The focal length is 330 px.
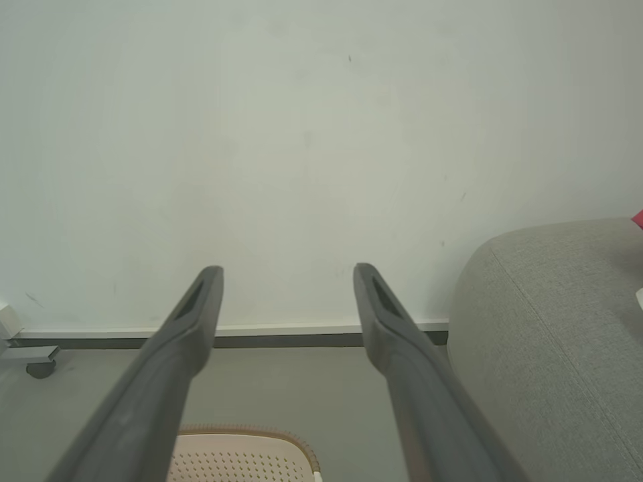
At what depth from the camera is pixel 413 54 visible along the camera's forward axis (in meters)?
0.508

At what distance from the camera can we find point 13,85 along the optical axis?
1.867ft

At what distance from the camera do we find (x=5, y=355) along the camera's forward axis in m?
0.727

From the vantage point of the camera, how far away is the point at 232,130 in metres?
0.574

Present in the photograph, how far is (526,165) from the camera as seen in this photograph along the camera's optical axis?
21.92 inches

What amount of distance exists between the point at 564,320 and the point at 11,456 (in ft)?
3.148

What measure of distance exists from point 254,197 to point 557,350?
0.500 m

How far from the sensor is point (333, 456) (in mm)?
530

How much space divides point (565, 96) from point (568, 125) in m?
0.044

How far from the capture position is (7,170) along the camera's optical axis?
2.091 ft

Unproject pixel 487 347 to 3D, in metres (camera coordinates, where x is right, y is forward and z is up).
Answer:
(0.200, 0.397, -0.129)

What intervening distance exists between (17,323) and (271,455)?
0.824 m

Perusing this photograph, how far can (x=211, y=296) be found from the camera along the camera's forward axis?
98 mm

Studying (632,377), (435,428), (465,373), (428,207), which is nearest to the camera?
(435,428)

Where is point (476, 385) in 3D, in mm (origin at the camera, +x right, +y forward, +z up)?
(198, 415, -185)

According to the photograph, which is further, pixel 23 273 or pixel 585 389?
pixel 23 273

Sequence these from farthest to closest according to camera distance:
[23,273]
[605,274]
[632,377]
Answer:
1. [23,273]
2. [605,274]
3. [632,377]

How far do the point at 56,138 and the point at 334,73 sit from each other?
1.751ft

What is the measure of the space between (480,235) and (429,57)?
12.13 inches

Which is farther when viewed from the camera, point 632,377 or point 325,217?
point 325,217

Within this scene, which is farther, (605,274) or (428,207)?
(428,207)

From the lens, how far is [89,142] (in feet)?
1.973

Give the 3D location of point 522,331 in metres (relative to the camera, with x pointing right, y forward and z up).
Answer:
(0.212, 0.351, -0.096)
